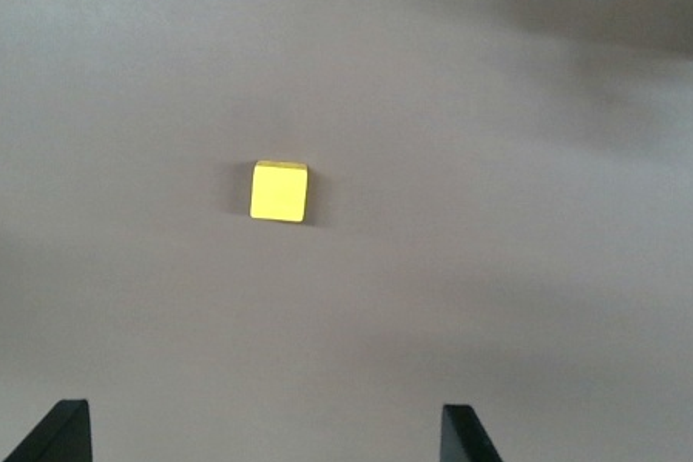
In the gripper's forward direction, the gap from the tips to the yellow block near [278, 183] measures 397 millimetres.
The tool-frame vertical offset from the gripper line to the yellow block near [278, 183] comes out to 31 millimetres up.
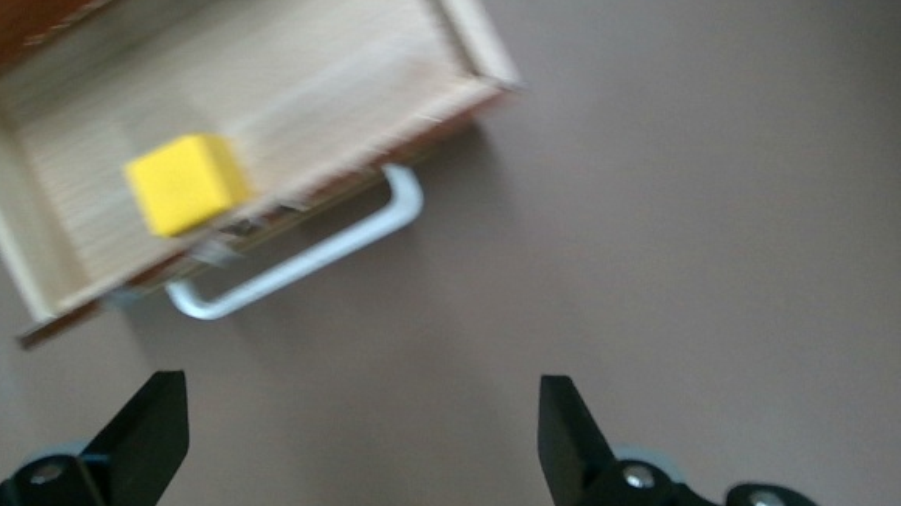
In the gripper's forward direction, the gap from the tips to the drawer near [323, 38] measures 243 millimetres.
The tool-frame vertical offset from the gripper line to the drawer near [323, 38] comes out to 119 millimetres up.
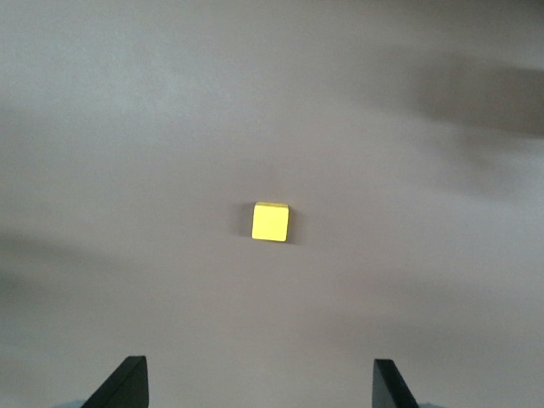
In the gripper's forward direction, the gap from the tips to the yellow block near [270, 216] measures 397 millimetres.
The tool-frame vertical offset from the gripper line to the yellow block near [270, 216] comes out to 31 millimetres up.
